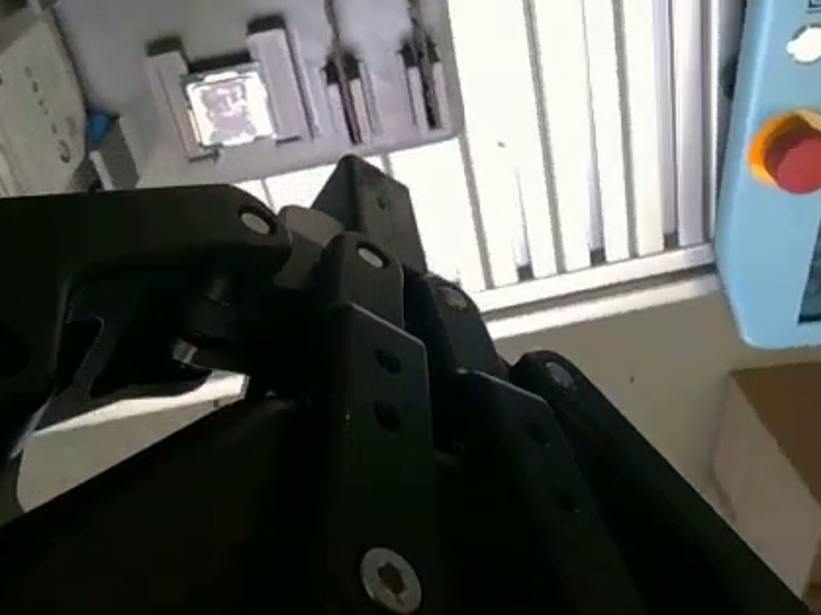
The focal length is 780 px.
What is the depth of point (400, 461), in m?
0.08
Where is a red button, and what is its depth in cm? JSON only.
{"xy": [802, 157], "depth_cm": 33.4}
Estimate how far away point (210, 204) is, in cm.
11.0
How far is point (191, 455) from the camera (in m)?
0.08
